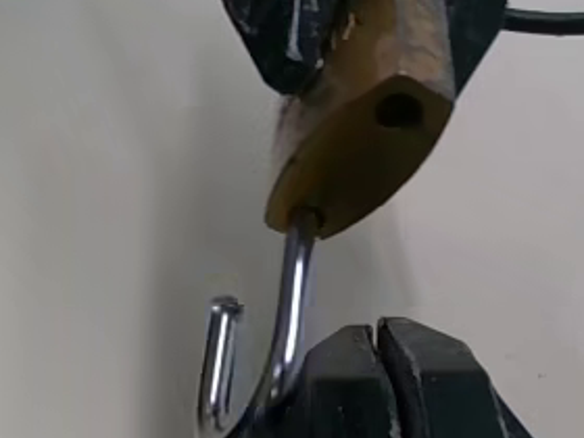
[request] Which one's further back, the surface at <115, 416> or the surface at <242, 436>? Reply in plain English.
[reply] When the surface at <115, 416> and the surface at <242, 436> are compared by camera distance, the farther is the surface at <115, 416>.
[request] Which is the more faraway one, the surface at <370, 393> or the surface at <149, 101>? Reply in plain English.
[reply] Between the surface at <149, 101> and the surface at <370, 393>, the one that lies farther from the camera is the surface at <149, 101>.
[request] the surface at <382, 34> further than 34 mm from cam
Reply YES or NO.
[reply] YES
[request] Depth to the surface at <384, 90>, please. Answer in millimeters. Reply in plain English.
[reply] The surface at <384, 90> has a depth from the camera of 82 mm.
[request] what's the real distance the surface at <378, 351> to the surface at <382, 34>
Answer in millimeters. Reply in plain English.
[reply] The actual distance between the surface at <378, 351> and the surface at <382, 34> is close to 32 mm.
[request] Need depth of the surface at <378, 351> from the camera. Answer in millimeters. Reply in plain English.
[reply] From the lens, the surface at <378, 351> is about 85 mm away.
